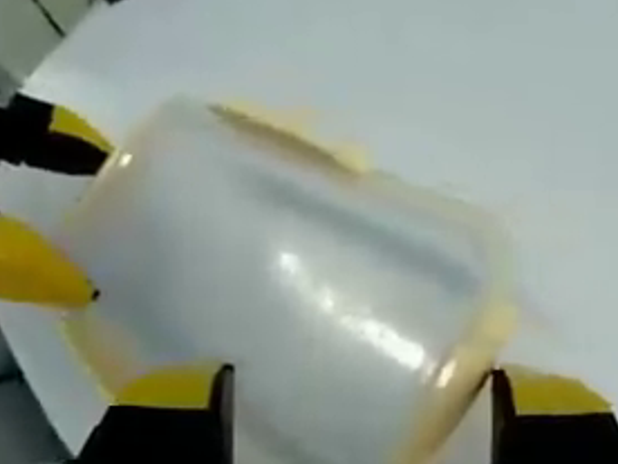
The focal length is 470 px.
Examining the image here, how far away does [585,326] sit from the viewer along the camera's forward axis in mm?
163

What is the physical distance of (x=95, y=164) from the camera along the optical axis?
0.212m

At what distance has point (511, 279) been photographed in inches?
7.18

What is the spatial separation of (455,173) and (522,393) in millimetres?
140

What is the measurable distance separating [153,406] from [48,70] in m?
0.511

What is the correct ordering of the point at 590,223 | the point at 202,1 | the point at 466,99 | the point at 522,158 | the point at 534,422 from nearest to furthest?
the point at 534,422 < the point at 590,223 < the point at 522,158 < the point at 466,99 < the point at 202,1

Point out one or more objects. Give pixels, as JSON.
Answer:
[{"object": "container", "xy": [289, 290]}]

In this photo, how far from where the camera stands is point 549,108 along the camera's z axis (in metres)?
0.206

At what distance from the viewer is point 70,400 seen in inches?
9.89

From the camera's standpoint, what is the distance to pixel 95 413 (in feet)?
0.787

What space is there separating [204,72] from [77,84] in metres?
0.177

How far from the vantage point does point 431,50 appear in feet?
0.823

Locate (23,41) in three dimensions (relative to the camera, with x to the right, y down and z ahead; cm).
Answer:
(-134.1, -80.9, 177.0)

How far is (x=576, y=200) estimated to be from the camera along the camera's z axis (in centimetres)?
18.4

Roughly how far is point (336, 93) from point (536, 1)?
13.5cm

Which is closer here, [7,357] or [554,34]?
[554,34]

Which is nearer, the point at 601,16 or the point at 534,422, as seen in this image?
the point at 534,422

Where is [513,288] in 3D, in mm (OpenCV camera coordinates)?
(83, 25, 182)
